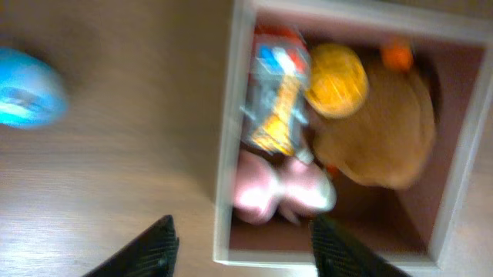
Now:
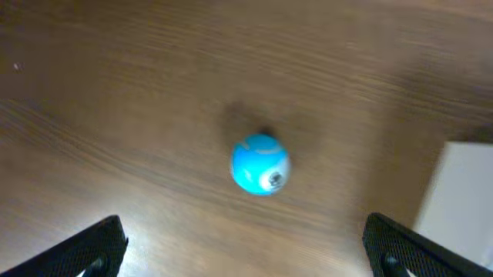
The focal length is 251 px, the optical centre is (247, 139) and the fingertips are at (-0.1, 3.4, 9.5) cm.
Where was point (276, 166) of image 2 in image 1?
[10, 81]
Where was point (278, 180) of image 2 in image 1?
[35, 102]
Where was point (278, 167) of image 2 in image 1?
[15, 82]
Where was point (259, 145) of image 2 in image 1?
out of view
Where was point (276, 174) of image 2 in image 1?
[20, 92]
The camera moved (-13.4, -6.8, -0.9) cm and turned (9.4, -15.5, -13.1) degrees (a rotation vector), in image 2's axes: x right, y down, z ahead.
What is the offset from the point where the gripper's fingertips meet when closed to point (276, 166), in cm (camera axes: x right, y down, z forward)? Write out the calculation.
Same point in image 1: (10, 81)
Lens distortion: small
With the camera's turn undone = (10, 81) rotated by (-9.4, 15.5, 13.1) degrees = (129, 94)
Shift in x = 129 - 276 = -147 px
Pixels from centre = 129 - 247 = -118 px
Depth = (focal length * move right - pixels from centre * move ahead) / shift = (251 * (-13.4) - (-118) * (-0.9)) / (-147) = (-3363.4 - 106.2) / (-147) = -3469.6 / (-147) = 23.6 cm
Right of the camera = (x - centre x) * depth / focal length = (276 - 247) * 23.6 / 251 = 2.7 cm
Down from the camera = (y - centre y) * depth / focal length = (166 - 139) * 23.6 / 251 = 2.5 cm
Offset = (right, down, depth) - fingertips = (2.7, 2.5, 23.6) - (-0.1, 3.4, 9.5) = (2.8, -0.9, 14.1) cm
Between the fingers? no
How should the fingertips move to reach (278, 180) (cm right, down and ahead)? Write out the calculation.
Same point in image 1: (35, 102)
Lens distortion: small
With the camera's turn undone = (35, 102) rotated by (-9.4, 15.5, 13.1) degrees = (141, 114)
Shift in x = 141 - 278 = -137 px
Pixels from centre = 141 - 247 = -106 px
Depth = (focal length * move right - pixels from centre * move ahead) / shift = (251 * (-13.4) - (-106) * (-0.9)) / (-137) = (-3363.4 - 95.4) / (-137) = -3458.8 / (-137) = 25.2 cm
Right of the camera = (x - centre x) * depth / focal length = (278 - 247) * 25.2 / 251 = 3.1 cm
Down from the camera = (y - centre y) * depth / focal length = (180 - 139) * 25.2 / 251 = 4.1 cm
Offset = (right, down, depth) - fingertips = (3.1, 4.1, 25.2) - (-0.1, 3.4, 9.5) = (3.2, 0.7, 15.7) cm
Between the fingers? no
